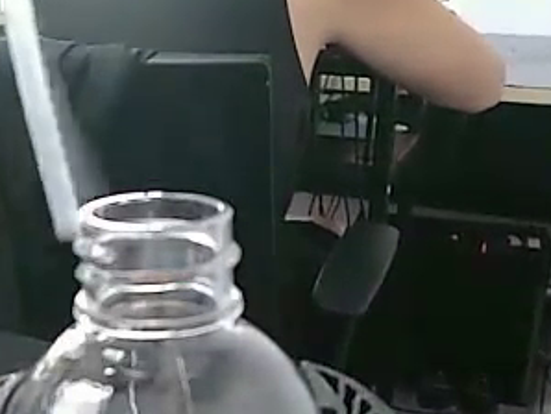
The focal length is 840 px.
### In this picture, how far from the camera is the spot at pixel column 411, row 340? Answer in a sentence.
The camera is 1.82 m from the spot at pixel column 411, row 340.

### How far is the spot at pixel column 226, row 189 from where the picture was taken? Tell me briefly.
Approximately 0.73 m.

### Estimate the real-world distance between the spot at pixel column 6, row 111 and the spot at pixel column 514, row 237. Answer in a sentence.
It comes to 1.28 m.

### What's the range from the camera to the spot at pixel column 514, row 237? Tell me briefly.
Roughly 1.74 m.

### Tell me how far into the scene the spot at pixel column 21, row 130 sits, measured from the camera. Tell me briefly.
Somewhere near 0.68 m.

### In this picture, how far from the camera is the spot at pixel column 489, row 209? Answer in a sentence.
The camera is 1.82 m from the spot at pixel column 489, row 209.

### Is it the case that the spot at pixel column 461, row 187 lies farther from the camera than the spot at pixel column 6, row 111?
Yes.

